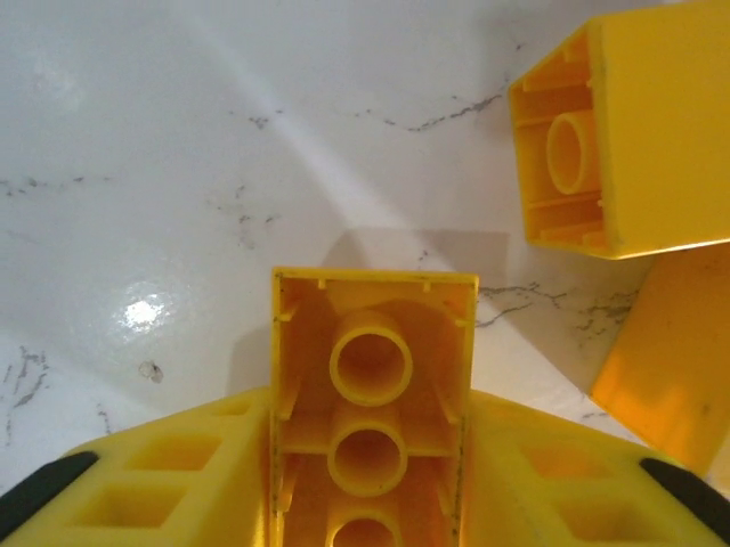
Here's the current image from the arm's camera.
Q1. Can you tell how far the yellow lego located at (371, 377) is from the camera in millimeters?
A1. 79 millimeters

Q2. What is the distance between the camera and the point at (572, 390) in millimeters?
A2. 95 millimeters

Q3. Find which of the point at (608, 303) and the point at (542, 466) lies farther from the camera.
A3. The point at (608, 303)

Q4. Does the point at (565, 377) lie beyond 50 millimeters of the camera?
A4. Yes

